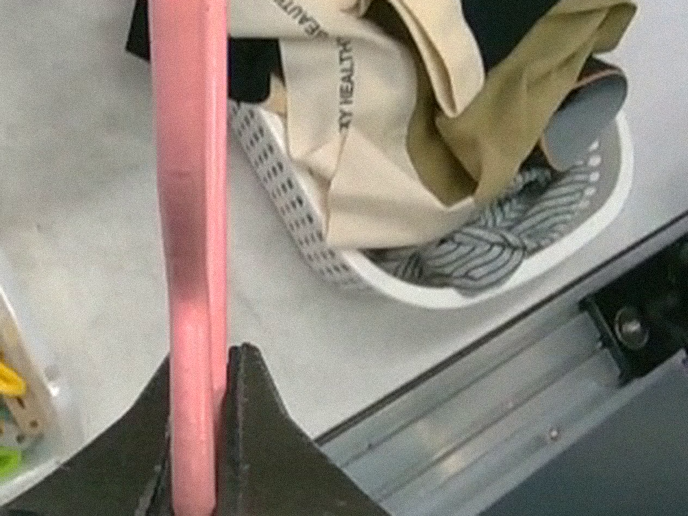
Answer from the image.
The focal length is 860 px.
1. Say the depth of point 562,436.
Approx. 59.4 cm.
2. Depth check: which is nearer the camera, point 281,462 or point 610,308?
Point 281,462.
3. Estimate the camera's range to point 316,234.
Approx. 48.7 cm.
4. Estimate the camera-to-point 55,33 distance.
Approx. 50.6 cm.
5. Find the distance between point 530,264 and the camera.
Approx. 50.6 cm.
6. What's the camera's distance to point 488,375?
Approx. 58.0 cm.
